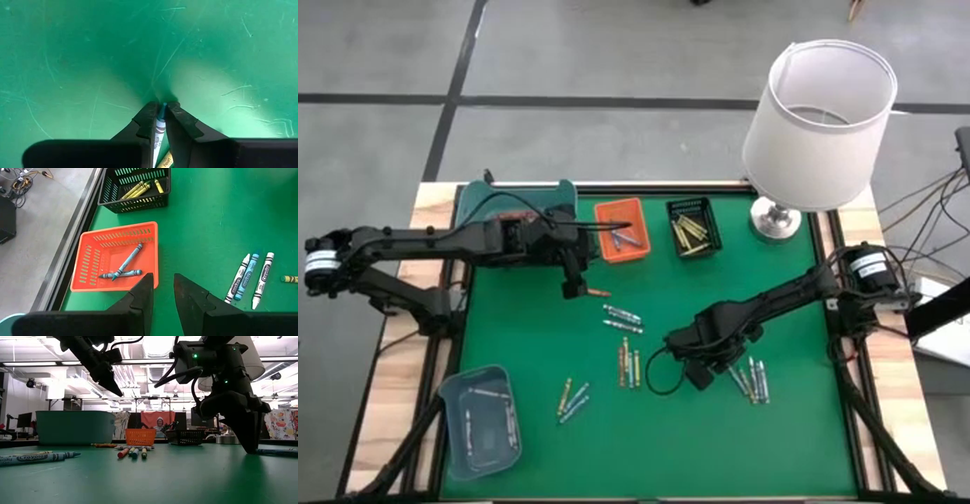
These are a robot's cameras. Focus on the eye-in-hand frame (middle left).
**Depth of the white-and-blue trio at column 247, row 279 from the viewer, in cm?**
Looking through the camera, the white-and-blue trio at column 247, row 279 is about 22.9 cm away.

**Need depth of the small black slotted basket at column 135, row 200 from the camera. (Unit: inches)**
Along the camera's viewing axis, the small black slotted basket at column 135, row 200 is 12.1 in out.

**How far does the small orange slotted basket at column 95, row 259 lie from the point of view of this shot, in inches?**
The small orange slotted basket at column 95, row 259 appears at a camera distance of 12.2 in.

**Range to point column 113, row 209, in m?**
The camera is separated from point column 113, row 209 by 0.336 m.

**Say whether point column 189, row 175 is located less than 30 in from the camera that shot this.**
yes

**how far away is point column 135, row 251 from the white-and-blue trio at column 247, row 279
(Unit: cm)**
Between the white-and-blue trio at column 247, row 279 and point column 135, row 251, the distance is 19.3 cm.

